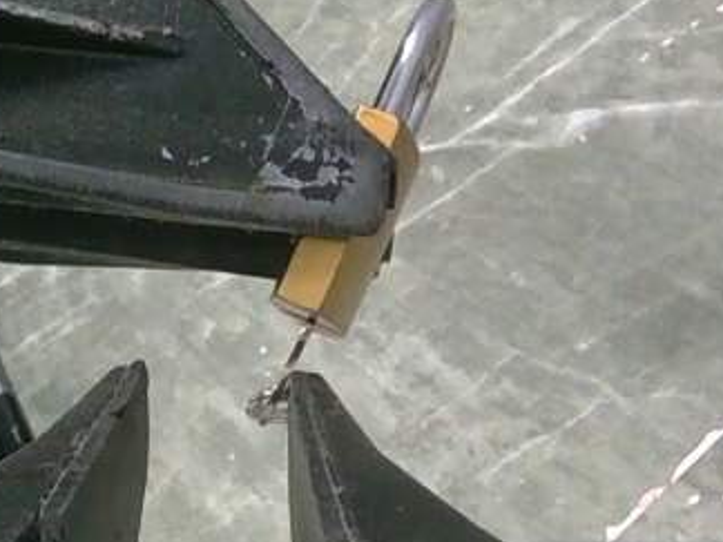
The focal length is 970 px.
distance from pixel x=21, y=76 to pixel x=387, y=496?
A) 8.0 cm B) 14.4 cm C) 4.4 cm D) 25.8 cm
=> A) 8.0 cm
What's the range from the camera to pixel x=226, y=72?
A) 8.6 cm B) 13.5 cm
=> B) 13.5 cm
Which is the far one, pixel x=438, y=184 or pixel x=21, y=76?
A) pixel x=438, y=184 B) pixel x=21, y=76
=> A) pixel x=438, y=184
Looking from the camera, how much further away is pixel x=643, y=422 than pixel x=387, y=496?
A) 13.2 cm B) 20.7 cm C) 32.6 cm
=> B) 20.7 cm
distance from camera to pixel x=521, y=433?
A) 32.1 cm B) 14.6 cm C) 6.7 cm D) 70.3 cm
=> A) 32.1 cm
